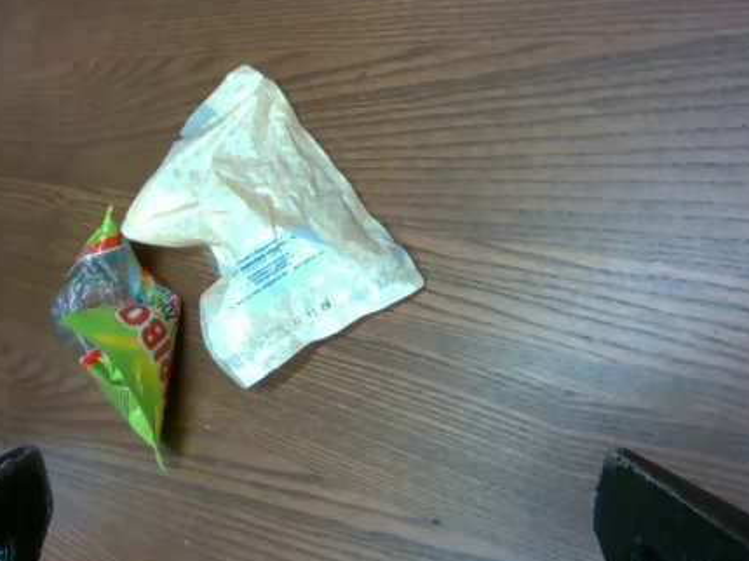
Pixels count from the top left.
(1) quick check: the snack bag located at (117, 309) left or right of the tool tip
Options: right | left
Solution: left
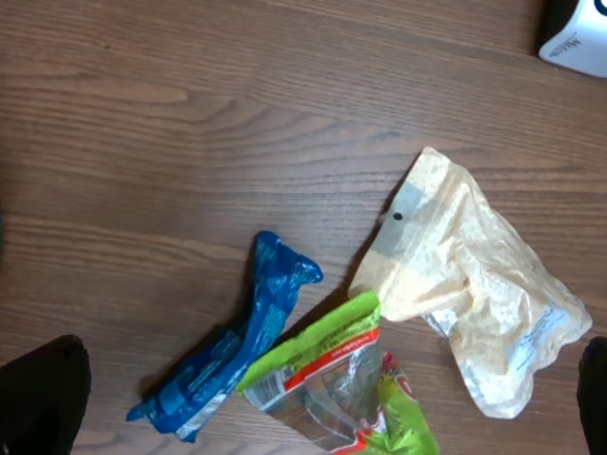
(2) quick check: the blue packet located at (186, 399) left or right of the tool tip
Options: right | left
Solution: left
